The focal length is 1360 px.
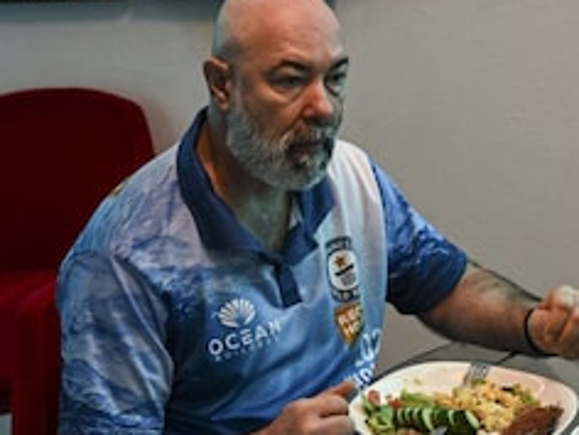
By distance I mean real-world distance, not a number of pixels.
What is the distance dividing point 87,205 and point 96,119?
0.62ft

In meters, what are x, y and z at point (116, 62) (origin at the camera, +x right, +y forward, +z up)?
(-0.37, 2.94, 0.33)

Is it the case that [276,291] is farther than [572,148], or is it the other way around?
[572,148]

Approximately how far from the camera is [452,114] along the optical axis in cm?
268

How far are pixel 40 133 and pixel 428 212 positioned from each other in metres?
0.85

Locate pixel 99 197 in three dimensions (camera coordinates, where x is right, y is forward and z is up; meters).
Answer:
(-0.41, 2.96, 0.04)

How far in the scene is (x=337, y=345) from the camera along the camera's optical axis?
187 cm

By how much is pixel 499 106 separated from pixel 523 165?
125mm

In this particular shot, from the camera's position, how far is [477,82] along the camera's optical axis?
2.63m

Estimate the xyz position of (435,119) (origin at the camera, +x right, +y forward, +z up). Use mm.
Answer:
(291, 2700, 196)

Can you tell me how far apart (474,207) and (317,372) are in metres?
0.96

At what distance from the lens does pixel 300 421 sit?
4.97 feet

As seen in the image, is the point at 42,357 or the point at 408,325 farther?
the point at 408,325

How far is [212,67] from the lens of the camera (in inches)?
72.3

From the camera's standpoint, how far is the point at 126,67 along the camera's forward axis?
2.94m

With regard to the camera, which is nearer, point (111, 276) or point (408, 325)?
point (111, 276)

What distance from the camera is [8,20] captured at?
9.78 ft

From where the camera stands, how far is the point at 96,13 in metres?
2.93

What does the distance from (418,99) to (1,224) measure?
37.9 inches

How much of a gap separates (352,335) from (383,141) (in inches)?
36.8

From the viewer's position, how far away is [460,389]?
175 centimetres
